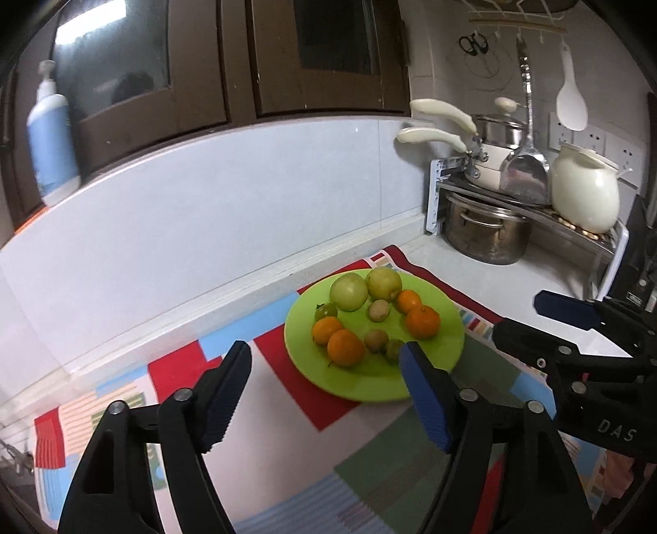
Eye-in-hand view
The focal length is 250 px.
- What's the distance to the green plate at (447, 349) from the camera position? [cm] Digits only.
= 25.4
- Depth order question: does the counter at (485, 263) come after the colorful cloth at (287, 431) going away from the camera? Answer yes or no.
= Yes
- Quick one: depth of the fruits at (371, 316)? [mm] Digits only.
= 310
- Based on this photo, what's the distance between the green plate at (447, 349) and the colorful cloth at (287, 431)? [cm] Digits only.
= 19.2
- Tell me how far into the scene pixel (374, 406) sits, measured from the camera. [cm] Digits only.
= 22.7
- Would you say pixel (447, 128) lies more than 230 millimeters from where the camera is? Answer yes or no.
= Yes
